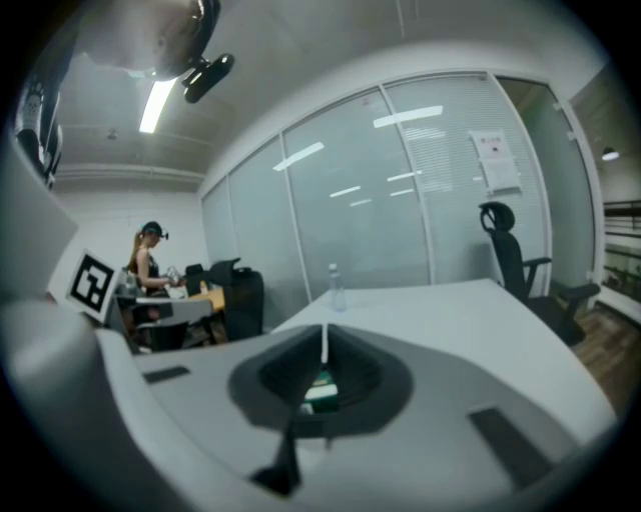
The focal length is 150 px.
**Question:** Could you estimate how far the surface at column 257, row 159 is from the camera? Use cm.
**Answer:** Maybe 159.3 cm.

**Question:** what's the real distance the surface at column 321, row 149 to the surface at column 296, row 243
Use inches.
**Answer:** It comes to 36.2 in.

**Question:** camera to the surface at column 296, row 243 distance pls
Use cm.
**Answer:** It's about 146.2 cm away.

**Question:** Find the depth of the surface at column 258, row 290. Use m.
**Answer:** Looks like 0.715 m.

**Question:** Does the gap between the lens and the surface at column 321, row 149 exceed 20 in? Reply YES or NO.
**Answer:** YES

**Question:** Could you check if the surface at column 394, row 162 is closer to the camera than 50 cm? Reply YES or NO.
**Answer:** NO

